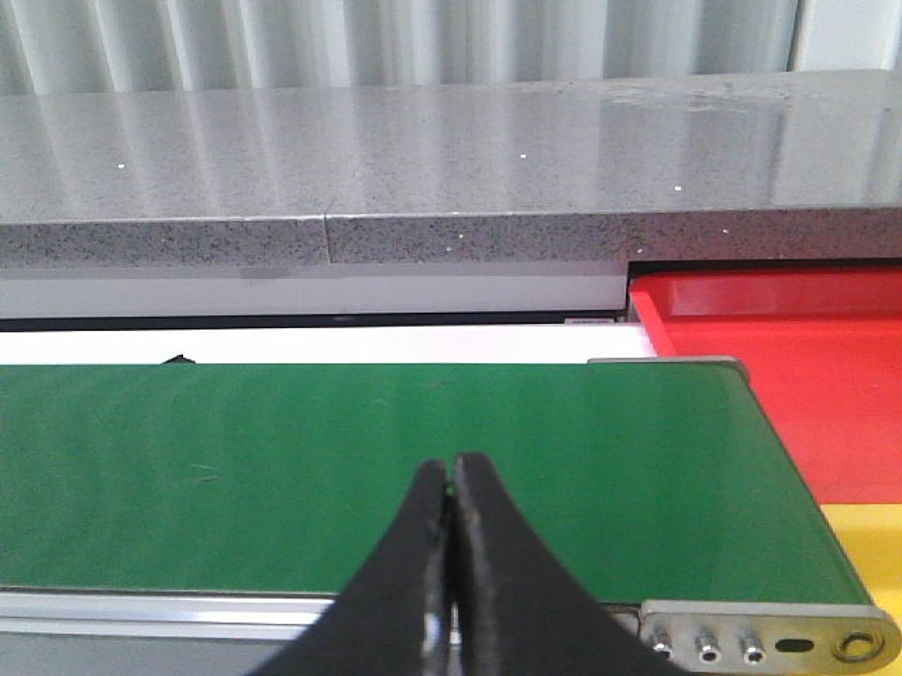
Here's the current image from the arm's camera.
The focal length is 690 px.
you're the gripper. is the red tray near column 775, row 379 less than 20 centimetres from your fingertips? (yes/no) No
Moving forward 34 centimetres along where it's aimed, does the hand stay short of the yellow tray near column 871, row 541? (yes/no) No
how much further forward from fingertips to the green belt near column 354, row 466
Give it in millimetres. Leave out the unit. 153
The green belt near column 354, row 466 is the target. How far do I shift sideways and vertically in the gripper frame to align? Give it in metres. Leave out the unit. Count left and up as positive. [+0.043, -0.089]
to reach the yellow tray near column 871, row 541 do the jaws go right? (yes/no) Yes
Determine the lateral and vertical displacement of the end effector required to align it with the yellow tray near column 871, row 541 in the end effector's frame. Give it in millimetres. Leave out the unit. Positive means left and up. [-180, -125]
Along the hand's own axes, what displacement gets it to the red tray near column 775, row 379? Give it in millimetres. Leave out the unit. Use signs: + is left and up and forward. [-213, -128, +325]
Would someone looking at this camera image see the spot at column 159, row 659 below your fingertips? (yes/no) Yes
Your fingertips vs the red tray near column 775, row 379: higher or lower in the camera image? Lower
